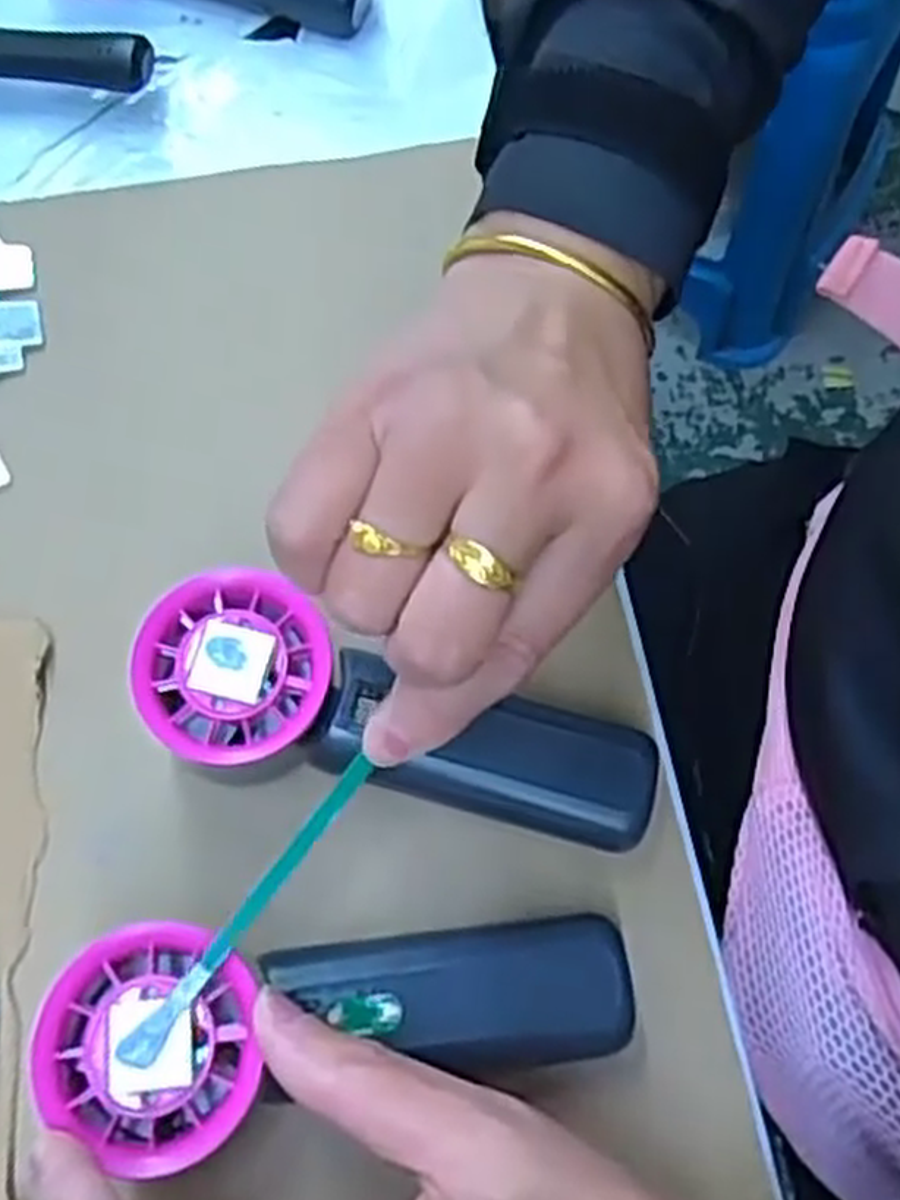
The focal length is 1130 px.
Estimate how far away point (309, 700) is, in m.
0.320
